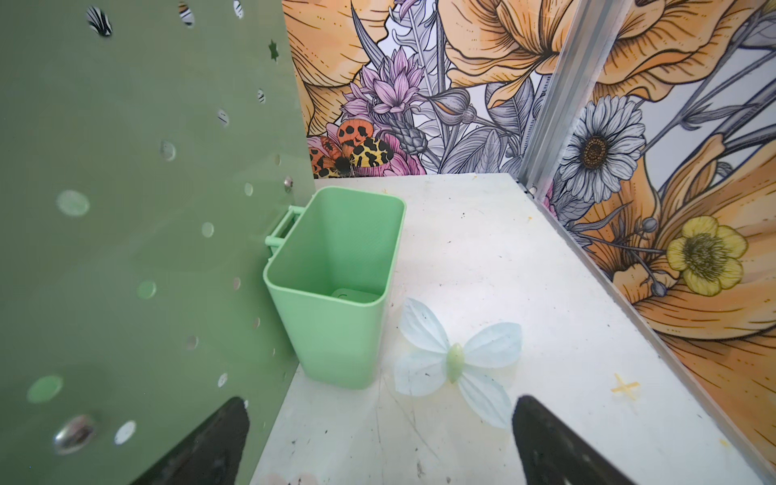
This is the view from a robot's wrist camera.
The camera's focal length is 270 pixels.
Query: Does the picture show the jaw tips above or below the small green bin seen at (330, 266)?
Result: Below
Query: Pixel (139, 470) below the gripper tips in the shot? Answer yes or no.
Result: Yes
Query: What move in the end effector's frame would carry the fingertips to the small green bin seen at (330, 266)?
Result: 1.5 inches to the left, 0.9 inches down, 5.4 inches forward
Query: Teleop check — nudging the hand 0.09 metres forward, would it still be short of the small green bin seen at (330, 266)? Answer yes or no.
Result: Yes
